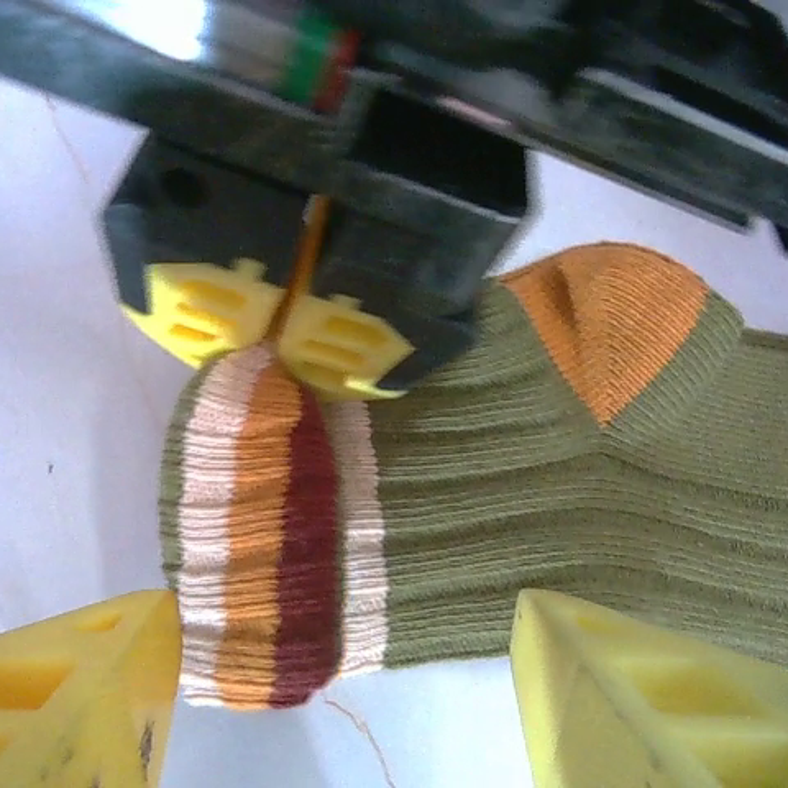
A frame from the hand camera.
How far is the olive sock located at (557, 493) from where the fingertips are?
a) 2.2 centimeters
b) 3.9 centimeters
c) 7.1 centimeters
c
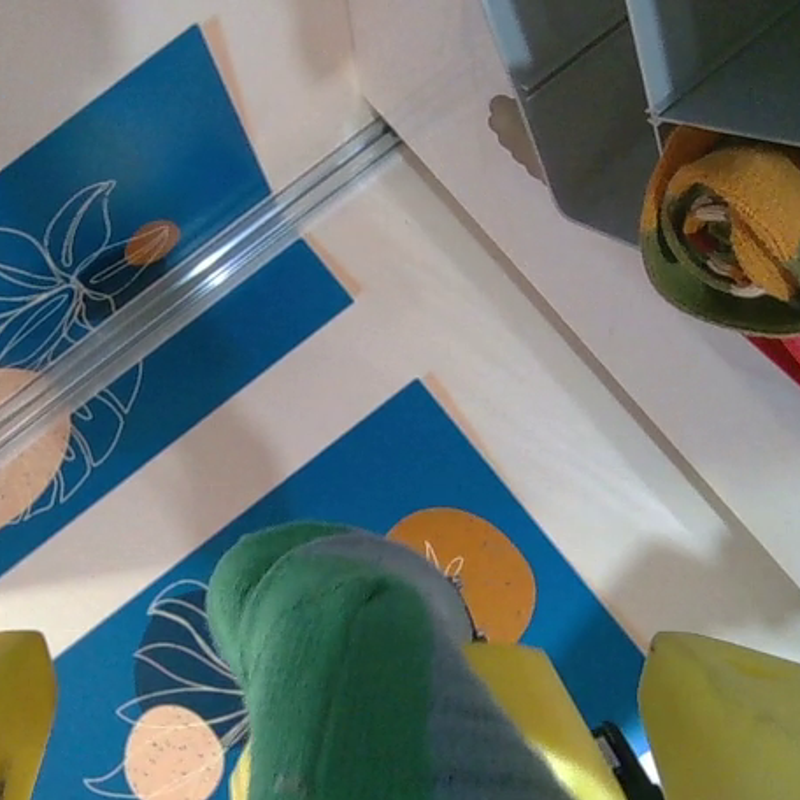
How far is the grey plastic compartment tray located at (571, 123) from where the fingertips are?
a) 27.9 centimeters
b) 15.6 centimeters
a
